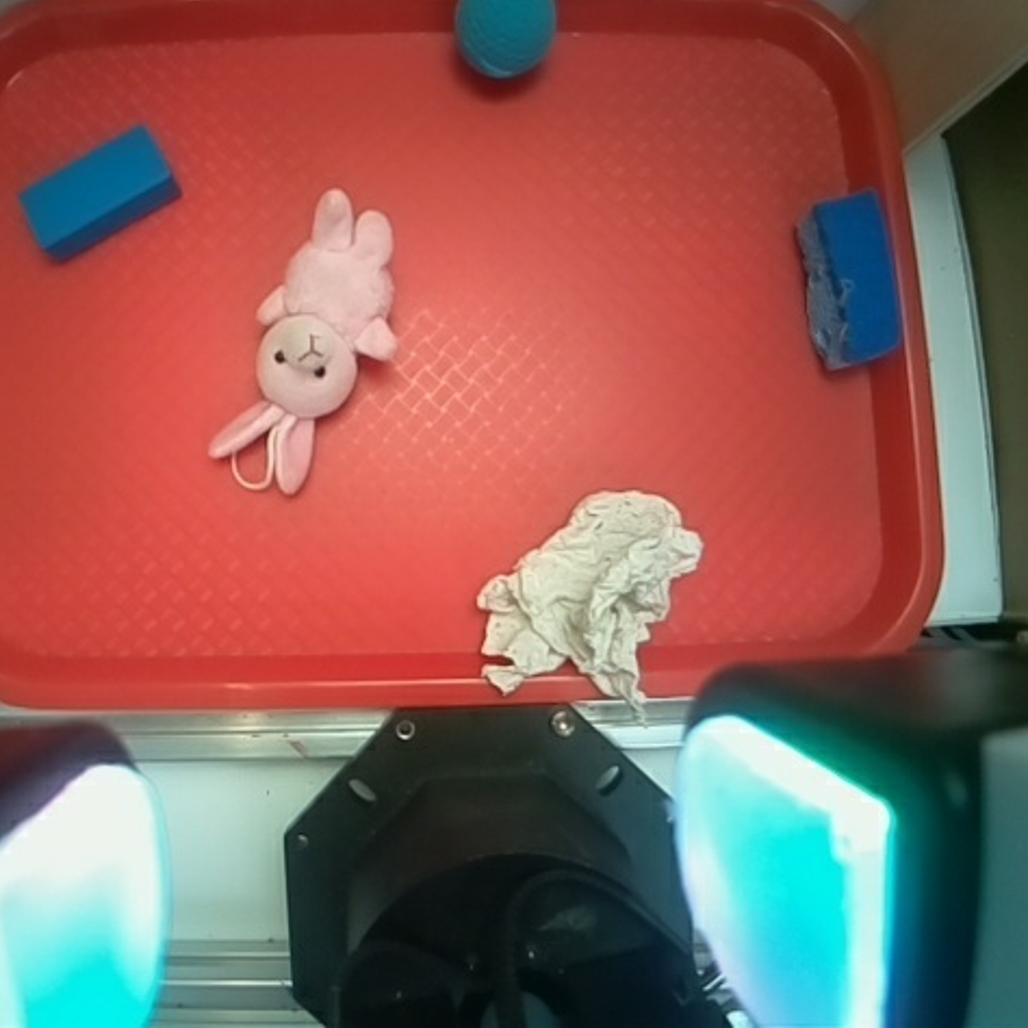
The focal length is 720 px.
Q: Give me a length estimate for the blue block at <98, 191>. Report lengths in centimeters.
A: 6.0 cm
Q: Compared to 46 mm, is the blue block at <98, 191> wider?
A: no
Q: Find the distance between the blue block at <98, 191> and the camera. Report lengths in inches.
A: 10.8 in
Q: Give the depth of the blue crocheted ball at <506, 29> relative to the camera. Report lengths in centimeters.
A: 27.0 cm
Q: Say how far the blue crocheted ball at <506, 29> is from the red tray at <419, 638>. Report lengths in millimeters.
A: 241 mm
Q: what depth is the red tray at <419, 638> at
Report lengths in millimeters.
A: 279 mm
